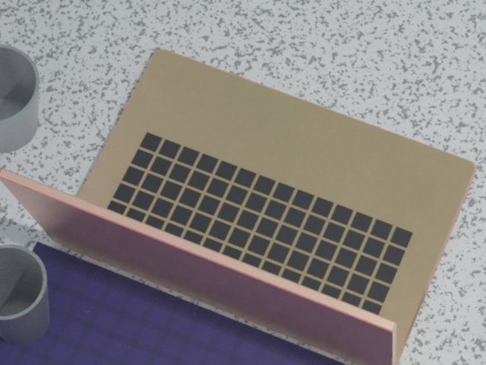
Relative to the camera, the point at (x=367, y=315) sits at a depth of 1.06 metres.
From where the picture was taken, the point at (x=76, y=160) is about 1.36 metres away.
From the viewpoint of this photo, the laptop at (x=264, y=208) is 1.32 metres away.
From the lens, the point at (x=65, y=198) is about 1.11 metres away.
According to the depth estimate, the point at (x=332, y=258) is 1.29 metres from the camera.
